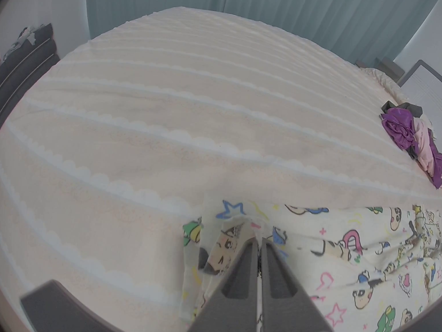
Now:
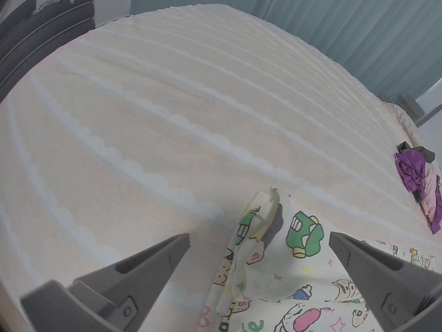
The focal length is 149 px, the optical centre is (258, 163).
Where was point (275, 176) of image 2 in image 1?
[242, 158]
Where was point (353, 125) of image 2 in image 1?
[328, 93]
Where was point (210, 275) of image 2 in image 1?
[185, 271]
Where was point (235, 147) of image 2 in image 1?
[195, 138]
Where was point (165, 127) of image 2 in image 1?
[126, 136]
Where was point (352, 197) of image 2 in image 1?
[337, 165]
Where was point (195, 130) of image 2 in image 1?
[154, 131]
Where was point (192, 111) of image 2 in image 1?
[149, 113]
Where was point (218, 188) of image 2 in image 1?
[181, 181]
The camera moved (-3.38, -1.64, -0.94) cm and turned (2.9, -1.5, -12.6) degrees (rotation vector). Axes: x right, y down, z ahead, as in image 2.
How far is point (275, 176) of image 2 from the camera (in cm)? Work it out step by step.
In image 1: (242, 158)
Lens distortion: small
Without the rotation = (242, 158) rotated by (-2.9, 1.5, 12.6) degrees = (247, 163)
Disparity in x = 247 − 275 = -28 px
Pixels from centre = 247 − 258 = -11 px
Depth = (focal length × move right − pixels from centre × move ahead) / disparity = (149 × (-3.38) − (-11) × (-0.94)) / (-28) = (-503.62 − 10.34) / (-28) = -513.96 / (-28) = 18.4 cm
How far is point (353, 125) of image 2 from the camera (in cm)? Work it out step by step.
In image 1: (328, 93)
Lens distortion: too large to triangulate
Depth ≈ 37.3 cm
